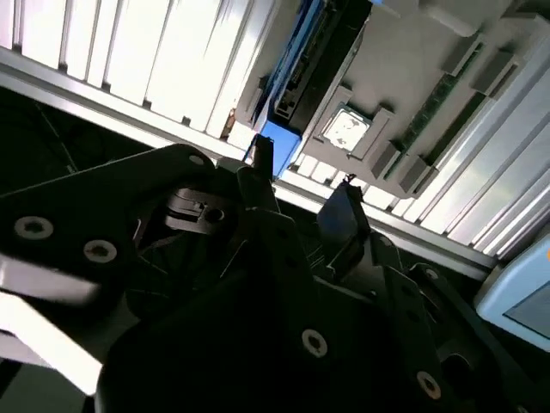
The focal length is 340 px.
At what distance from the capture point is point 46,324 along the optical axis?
0.060 m

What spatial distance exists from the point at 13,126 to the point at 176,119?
1188 millimetres

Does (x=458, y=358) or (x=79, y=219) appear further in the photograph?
(x=458, y=358)

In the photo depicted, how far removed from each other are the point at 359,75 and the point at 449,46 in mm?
78

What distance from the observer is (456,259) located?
0.422m

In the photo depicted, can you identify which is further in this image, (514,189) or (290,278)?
(514,189)

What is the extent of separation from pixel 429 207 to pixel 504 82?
0.146m

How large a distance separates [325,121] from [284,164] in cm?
14.9

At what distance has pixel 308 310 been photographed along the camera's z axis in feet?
0.233

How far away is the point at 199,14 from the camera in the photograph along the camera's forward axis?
0.937 ft

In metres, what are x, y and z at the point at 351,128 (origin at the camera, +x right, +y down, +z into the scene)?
(0.073, -0.071, 0.315)

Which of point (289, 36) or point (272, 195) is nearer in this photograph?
point (272, 195)

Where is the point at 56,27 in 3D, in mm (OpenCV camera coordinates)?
(-188, -154, 291)

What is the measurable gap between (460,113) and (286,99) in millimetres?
225

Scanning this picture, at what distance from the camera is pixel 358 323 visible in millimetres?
82

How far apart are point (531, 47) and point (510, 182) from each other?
0.143m

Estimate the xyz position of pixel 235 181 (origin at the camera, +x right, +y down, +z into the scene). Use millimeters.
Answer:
(-13, -8, 114)

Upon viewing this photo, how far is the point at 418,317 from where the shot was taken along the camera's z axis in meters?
0.085

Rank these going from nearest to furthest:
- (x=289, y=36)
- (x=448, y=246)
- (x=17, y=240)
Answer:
1. (x=17, y=240)
2. (x=289, y=36)
3. (x=448, y=246)

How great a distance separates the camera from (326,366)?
6.1cm

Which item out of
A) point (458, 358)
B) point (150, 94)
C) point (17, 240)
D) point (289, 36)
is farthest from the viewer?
point (150, 94)

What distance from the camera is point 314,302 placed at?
0.074 m

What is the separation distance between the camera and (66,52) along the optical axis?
30.2cm
